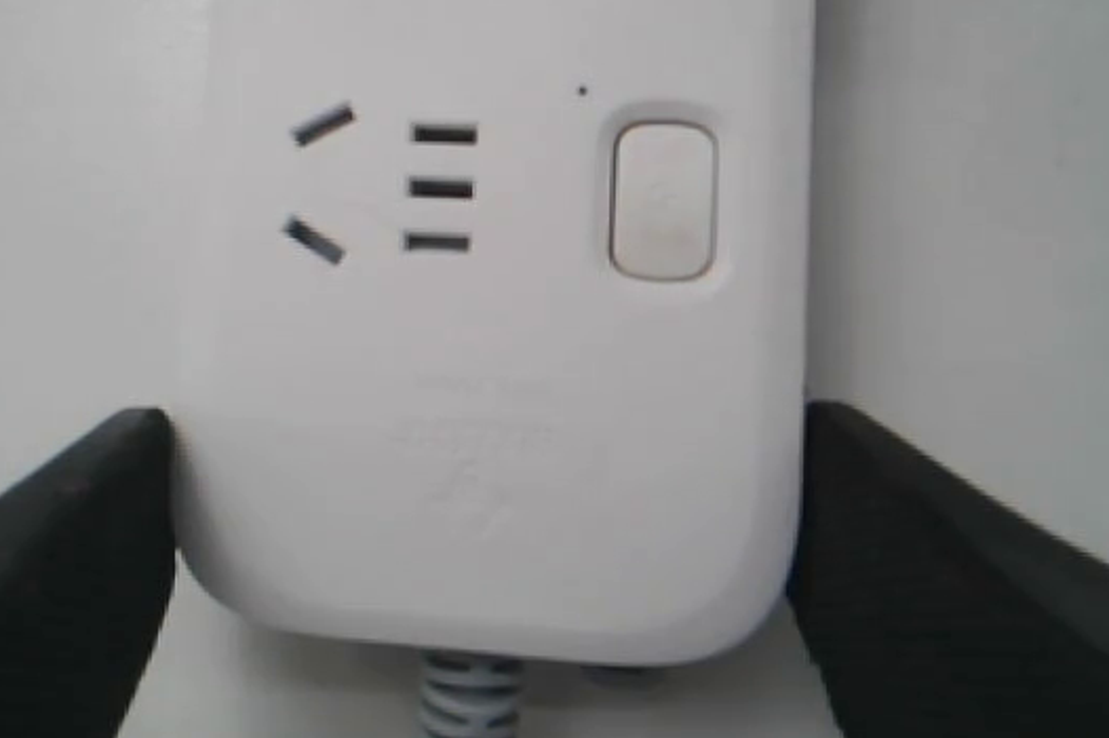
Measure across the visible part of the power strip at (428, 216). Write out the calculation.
Physical size ≈ 6.7 cm
Edge pixels: (204, 210), (803, 228)
Apparent size = √((803 − 204)² + (228 − 210)²) = 599 px
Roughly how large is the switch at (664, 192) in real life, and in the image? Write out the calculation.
Physical size ≈ 1.7 cm
Edge pixels: (661, 280), (667, 124)
Apparent size = √((667 − 661)² + (280 − 124)²) = 156 px
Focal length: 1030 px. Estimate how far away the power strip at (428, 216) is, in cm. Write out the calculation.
Depth = focal length × physical size / apparent size = 1030 × 6.7 / 599 = 11.5 cm
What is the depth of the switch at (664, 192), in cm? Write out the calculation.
Depth = focal length × physical size / apparent size = 1030 × 1.7 / 156 = 11.2 cm
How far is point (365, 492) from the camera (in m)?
0.111
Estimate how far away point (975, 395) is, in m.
0.134
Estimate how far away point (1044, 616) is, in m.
0.074
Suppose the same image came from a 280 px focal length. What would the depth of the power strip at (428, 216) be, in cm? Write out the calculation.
Depth = focal length × physical size / apparent size = 280 × 6.7 / 599 = 3.1 cm
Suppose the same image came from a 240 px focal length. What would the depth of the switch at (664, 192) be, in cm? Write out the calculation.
Depth = focal length × physical size / apparent size = 240 × 1.7 / 156 = 2.6 cm
